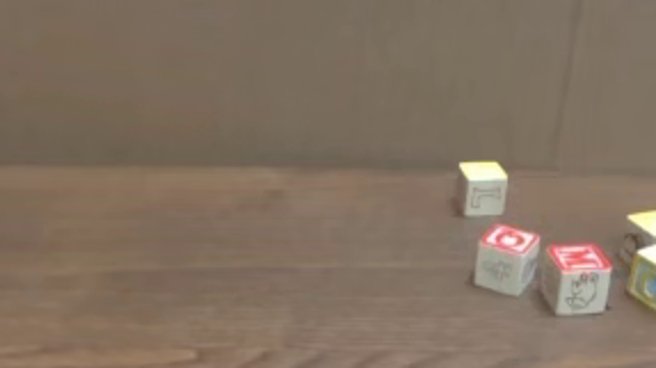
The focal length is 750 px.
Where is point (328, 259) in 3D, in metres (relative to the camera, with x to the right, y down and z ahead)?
(0.000, 0.050, 0.489)

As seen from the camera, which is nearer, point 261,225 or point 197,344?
point 197,344

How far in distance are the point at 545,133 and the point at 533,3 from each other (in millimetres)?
106

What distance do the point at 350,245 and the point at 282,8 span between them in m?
0.204

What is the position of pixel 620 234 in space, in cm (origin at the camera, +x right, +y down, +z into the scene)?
(20.7, 3.6, 52.1)

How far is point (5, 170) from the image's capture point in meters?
0.626

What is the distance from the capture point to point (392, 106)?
61.7 cm

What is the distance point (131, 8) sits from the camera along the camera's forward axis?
0.604 meters

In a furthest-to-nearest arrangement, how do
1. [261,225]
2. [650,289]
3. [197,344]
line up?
[261,225] > [650,289] > [197,344]

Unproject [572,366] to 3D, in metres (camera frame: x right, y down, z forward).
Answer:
(0.130, 0.097, 0.383)

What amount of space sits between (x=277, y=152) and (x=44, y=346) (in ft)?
0.952

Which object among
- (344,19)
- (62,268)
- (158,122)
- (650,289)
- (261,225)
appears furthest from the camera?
(158,122)

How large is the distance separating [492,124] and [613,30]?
0.115 m

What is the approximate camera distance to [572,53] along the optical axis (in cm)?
58.9

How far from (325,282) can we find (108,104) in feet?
0.933

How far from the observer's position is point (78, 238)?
515 mm

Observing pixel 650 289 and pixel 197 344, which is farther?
pixel 650 289

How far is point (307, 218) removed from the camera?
0.542 m

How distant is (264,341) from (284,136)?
26.3 centimetres

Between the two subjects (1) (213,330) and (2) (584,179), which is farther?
(2) (584,179)

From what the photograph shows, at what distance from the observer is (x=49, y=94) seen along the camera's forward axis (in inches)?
25.20

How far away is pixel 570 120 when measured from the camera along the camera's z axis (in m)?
0.610

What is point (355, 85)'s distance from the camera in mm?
613
